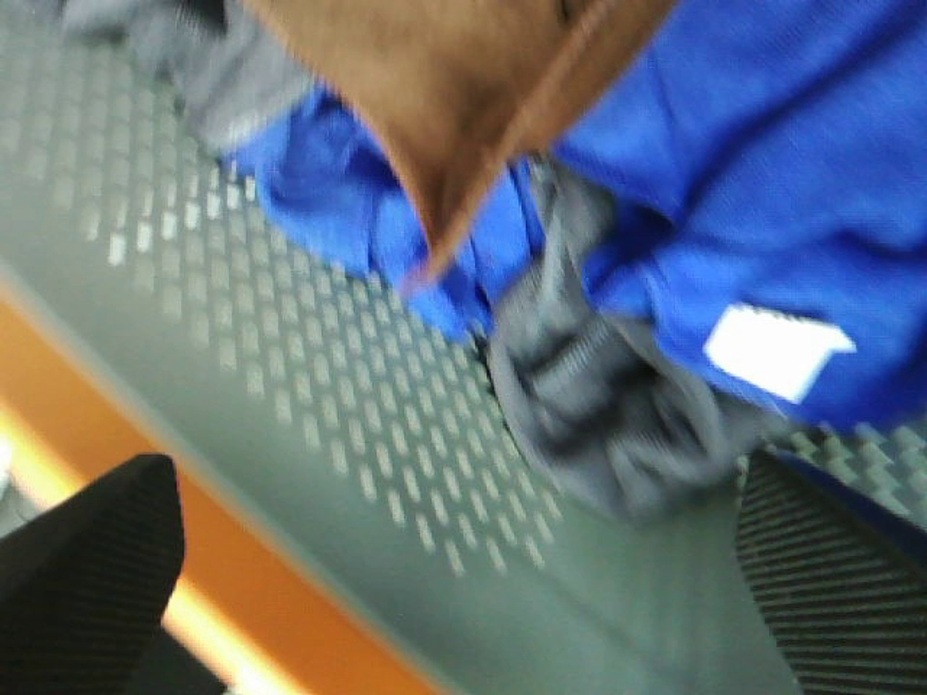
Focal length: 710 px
the blue cloth at 752,174 offset from gripper (L/R): 82 mm right
the grey cloth at 607,406 offset left or right of the gripper: 52 mm right
the grey cloth at 607,406 forward separation from the jaw tips along the approach axis: 114 mm
the blue cloth at 752,174 depth along approach from fingertips: 97 mm
required vertical fingertip shift to the blue cloth at 752,174, wrist frame: 39 mm up
